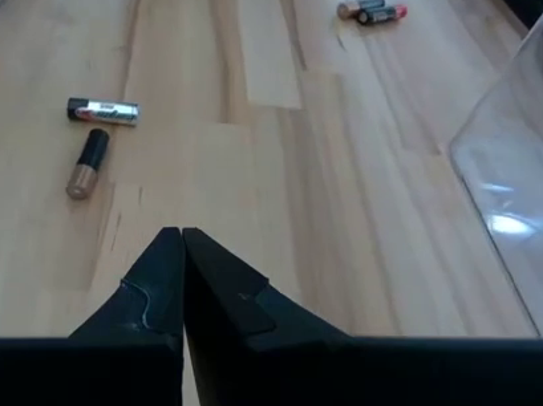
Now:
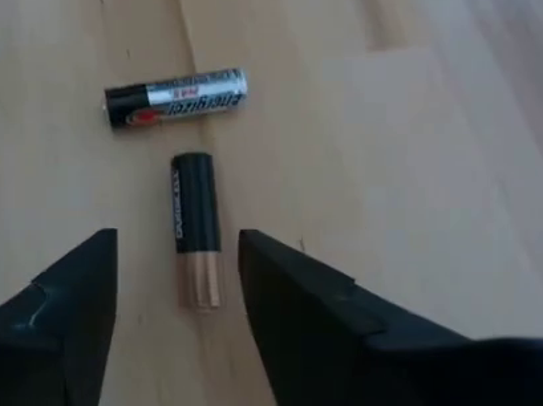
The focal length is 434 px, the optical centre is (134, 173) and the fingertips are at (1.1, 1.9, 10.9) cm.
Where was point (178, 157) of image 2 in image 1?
[93, 129]
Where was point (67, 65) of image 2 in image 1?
[58, 89]
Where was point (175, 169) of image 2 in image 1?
[89, 134]
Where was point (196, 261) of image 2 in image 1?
[82, 169]
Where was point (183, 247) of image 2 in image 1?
[79, 162]
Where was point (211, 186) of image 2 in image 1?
[103, 144]
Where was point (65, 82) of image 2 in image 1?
[54, 95]
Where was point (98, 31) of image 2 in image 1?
[80, 80]
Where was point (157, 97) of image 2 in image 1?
[92, 105]
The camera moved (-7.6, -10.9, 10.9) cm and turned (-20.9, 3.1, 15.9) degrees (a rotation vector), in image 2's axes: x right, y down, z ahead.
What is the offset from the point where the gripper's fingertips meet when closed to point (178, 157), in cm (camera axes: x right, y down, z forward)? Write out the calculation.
In image 1: (93, 129)
Lens distortion: small
Without the rotation = (93, 129) rotated by (20.9, -3.1, -15.9) degrees = (28, -25)
Parallax in y = -25 - 157 = -182 px
Pixels from centre = -25 - 173 = -198 px
Depth = (focal length * move down - pixels from centre * move ahead) / parallax = (434 * (-10.9) - (-198) * 10.9) / (-182) = (-4730.6 - (-2158.2)) / (-182) = -2572.4 / (-182) = 14.1 cm
Right of the camera = (x - centre x) * depth / focal length = (178 - 134) * 14.1 / 434 = 1.4 cm
Down from the camera = (y - centre y) * depth / focal length = (157 - 173) * 14.1 / 434 = -0.5 cm
From the fingertips = (right, down, depth) - fingertips = (1.4, -0.5, 14.1) - (1.1, 1.9, 10.9) = (0.3, -2.4, 3.2) cm
Is that point where the fingertips would close? no
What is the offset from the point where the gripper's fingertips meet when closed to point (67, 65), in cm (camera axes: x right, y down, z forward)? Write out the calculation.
In image 1: (58, 89)
Lens distortion: small
Without the rotation = (58, 89) rotated by (20.9, -3.1, -15.9) degrees = (-27, -63)
Parallax in y = -63 - 65 = -128 px
Pixels from centre = -63 - 173 = -236 px
Depth = (focal length * move down - pixels from centre * move ahead) / parallax = (434 * (-10.9) - (-236) * 10.9) / (-128) = (-4730.6 - (-2572.4)) / (-128) = -2158.2 / (-128) = 16.9 cm
Right of the camera = (x - centre x) * depth / focal length = (67 - 134) * 16.9 / 434 = -2.6 cm
Down from the camera = (y - centre y) * depth / focal length = (65 - 173) * 16.9 / 434 = -4.2 cm
From the fingertips = (right, down, depth) - fingertips = (-2.6, -4.2, 16.9) - (1.1, 1.9, 10.9) = (-3.7, -6.1, 6.0) cm
Is that point where the fingertips would close? no
